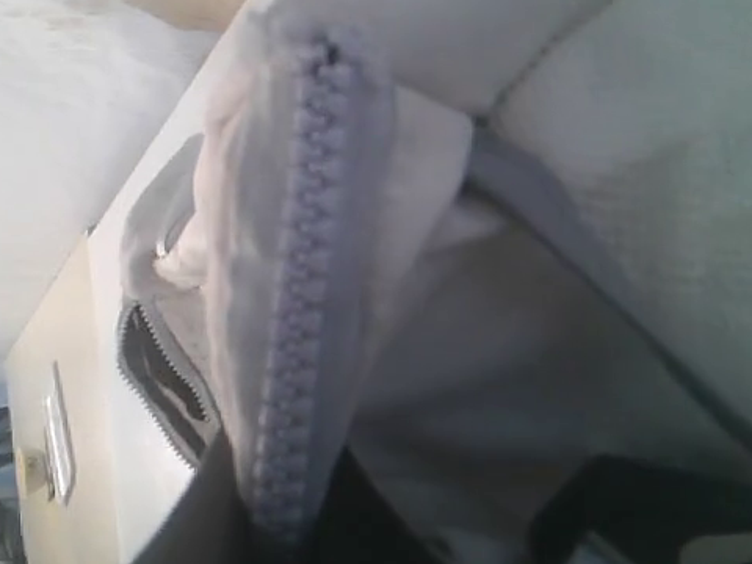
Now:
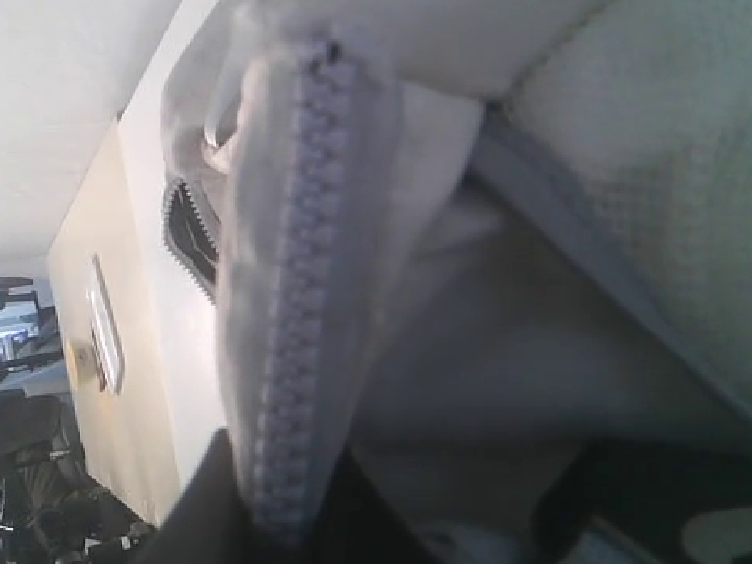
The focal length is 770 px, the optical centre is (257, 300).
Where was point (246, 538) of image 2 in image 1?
on the gripper
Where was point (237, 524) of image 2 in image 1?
on the gripper
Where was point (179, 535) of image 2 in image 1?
on the gripper
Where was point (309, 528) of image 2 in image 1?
on the gripper
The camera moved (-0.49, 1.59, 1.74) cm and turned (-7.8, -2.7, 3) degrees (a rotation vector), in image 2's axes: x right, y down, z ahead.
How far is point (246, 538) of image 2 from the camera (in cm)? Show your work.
Same point in image 1: it moves with the camera, so can't triangulate
Depth ≈ 8.9 cm
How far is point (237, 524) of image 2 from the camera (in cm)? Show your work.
Same point in image 1: it moves with the camera, so can't triangulate
Depth ≈ 8.9 cm
